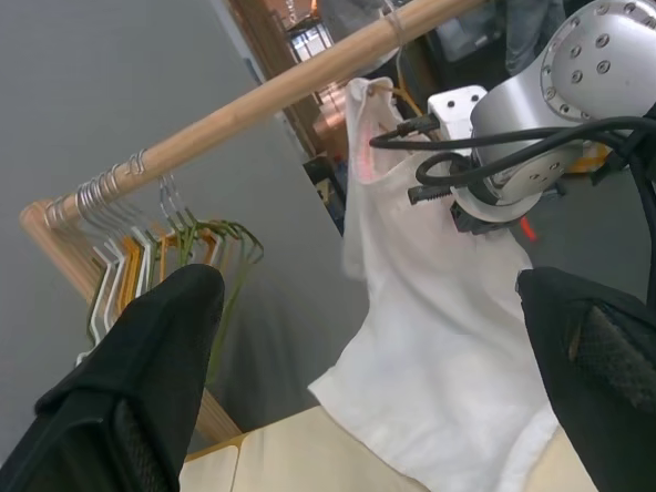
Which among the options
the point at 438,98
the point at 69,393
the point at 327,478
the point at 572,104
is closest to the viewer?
the point at 69,393

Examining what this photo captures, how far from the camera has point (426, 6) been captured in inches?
11.79

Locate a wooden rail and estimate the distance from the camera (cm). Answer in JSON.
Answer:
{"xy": [303, 85], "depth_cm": 34.8}

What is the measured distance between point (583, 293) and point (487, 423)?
1.110 ft

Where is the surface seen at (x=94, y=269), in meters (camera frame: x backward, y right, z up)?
(-0.451, -0.240, -0.025)

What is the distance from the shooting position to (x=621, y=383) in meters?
0.07

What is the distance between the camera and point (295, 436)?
471 mm

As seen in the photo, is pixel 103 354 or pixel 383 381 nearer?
pixel 103 354

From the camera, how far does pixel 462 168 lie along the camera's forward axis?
0.887ft

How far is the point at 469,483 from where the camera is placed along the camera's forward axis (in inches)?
13.02

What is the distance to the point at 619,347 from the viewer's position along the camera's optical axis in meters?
0.07

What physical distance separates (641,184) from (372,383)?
309 millimetres

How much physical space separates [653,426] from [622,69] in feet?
0.64

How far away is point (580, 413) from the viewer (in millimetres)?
77

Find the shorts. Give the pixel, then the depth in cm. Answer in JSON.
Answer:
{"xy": [434, 347], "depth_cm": 40.4}

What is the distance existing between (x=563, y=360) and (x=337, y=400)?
1.307ft

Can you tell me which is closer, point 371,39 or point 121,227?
point 371,39

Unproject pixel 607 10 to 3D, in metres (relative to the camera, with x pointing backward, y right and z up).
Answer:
(-0.205, 0.134, 0.113)

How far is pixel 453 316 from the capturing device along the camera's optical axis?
387 millimetres
